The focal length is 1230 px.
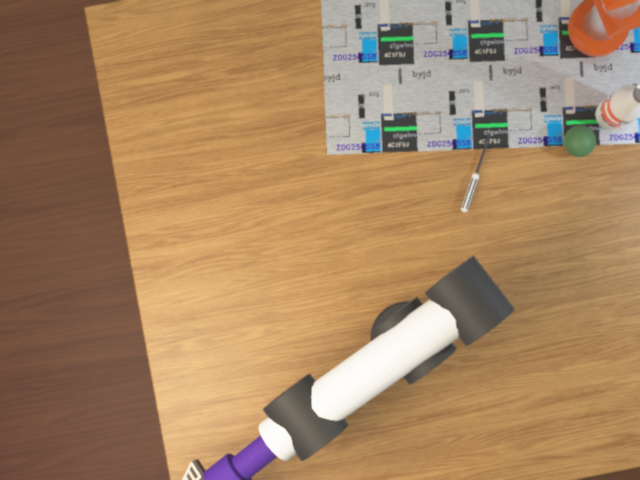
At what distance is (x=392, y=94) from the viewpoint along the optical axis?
7.344 feet

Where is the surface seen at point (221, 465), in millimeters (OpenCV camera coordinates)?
(-164, 375, 2037)

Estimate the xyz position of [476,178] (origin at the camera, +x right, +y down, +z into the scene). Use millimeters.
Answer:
(283, -111, 2216)

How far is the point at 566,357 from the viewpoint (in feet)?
7.25

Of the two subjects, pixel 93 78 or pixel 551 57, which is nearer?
pixel 551 57

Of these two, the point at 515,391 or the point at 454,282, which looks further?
the point at 515,391

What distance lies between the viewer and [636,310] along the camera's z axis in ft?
7.26

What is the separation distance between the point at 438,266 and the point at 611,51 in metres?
0.50

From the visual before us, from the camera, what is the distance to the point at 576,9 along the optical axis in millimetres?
2210

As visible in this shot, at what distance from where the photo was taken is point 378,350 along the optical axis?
1966mm

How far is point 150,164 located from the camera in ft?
7.34

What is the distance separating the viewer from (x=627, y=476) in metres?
2.95

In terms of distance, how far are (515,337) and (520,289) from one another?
0.286ft

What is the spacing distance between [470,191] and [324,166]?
0.880 ft

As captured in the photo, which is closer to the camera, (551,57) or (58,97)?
(551,57)

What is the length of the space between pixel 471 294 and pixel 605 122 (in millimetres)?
489

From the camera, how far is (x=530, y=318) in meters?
2.21

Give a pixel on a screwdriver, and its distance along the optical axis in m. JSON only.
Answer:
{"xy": [473, 182], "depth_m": 2.215}
